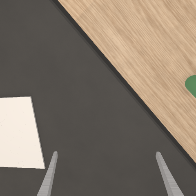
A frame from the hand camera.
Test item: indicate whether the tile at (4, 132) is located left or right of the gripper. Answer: Left.
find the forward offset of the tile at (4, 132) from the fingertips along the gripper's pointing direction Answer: 9.8 centimeters.
